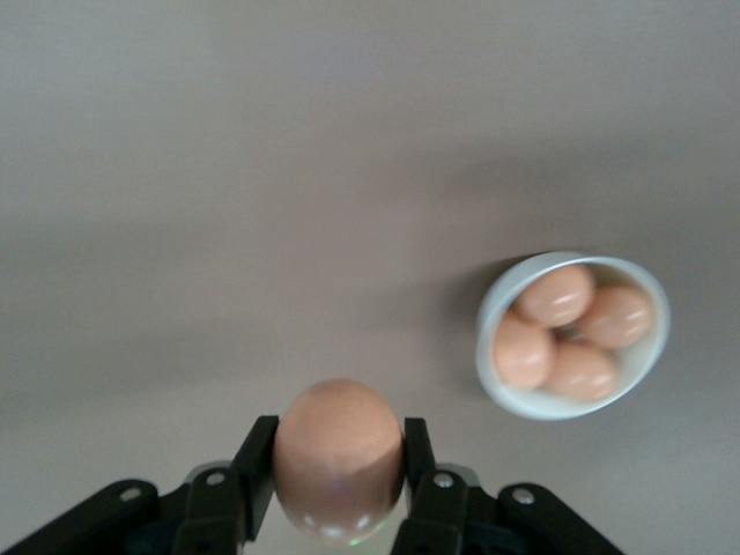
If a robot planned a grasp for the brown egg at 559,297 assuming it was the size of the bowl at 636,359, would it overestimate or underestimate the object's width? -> overestimate
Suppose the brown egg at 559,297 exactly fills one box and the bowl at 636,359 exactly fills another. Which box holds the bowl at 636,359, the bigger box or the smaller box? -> the bigger box
